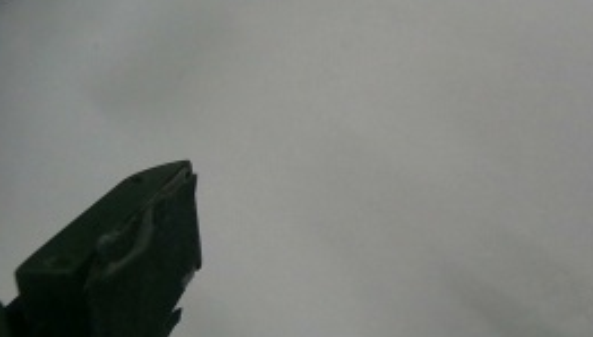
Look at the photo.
Give the 3D distance separating point [236, 209] and point [555, 163]. In mm, please. 123
Give the 3D distance separating point [544, 14] and point [467, 297]. In mm, please. 127
Give the 3D distance separating point [361, 272] and point [417, 240]. In mm, please. 23
From this vantage point, how far off is point [467, 297]? In mm, please. 155
